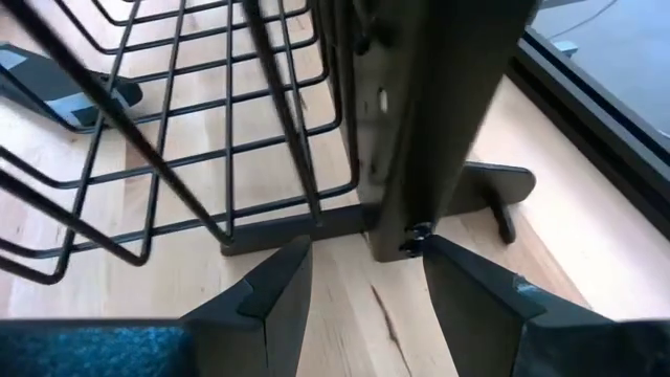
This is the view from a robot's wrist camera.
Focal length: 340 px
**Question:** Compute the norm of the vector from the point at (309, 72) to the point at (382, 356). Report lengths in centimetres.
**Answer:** 16.8 centimetres

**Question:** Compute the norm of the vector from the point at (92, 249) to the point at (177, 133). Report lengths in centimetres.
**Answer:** 7.4 centimetres

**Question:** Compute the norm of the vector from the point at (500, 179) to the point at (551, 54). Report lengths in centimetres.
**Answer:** 10.5 centimetres

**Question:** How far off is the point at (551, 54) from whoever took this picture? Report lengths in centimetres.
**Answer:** 19.2 centimetres

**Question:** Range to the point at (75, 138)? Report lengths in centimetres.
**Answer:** 19.0 centimetres

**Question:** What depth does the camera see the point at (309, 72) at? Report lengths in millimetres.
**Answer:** 217 millimetres

